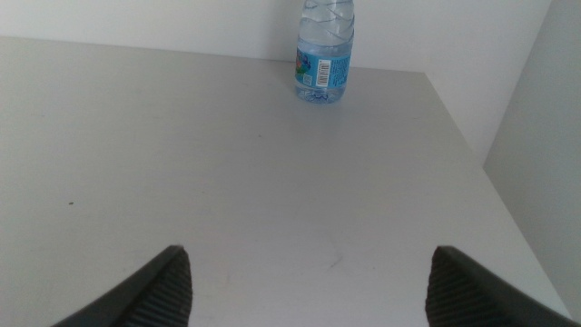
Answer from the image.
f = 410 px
lateral and vertical fingertip move to the bottle (cm; use signs: + is right and down):
[3.2, -4.9]
the bottle offset from fingertips along pointing direction (cm):
39.5
